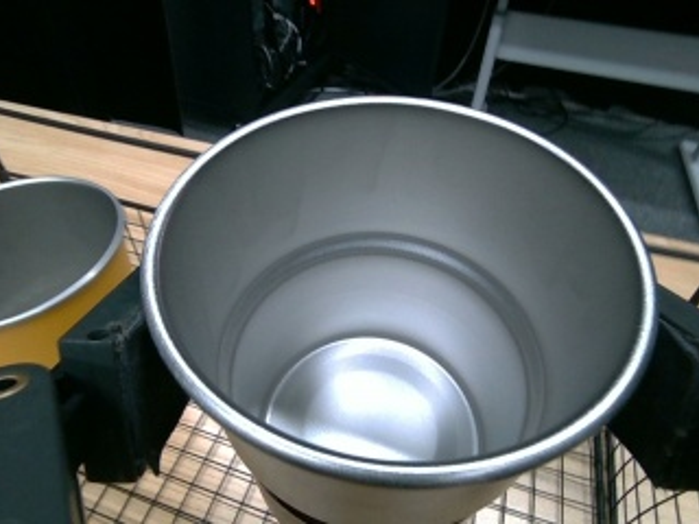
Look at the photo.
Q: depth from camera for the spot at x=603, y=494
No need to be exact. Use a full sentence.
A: Along the camera's viewing axis, the spot at x=603, y=494 is 23 cm out.
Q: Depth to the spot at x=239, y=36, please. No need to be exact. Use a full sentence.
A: The camera sees the spot at x=239, y=36 at a depth of 135 cm.
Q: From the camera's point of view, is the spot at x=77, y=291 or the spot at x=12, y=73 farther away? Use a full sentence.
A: When the spot at x=12, y=73 and the spot at x=77, y=291 are compared by camera distance, the farther is the spot at x=12, y=73.
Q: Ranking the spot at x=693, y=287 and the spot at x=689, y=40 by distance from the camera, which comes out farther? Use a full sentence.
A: Out of the spot at x=693, y=287 and the spot at x=689, y=40, the one further from the camera is the spot at x=689, y=40.
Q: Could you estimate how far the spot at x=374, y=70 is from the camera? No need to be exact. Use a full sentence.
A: From where the picture was taken, the spot at x=374, y=70 is about 168 cm away.
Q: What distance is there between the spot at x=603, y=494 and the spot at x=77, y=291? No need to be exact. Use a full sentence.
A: The spot at x=603, y=494 and the spot at x=77, y=291 sit about 25 cm from each other.
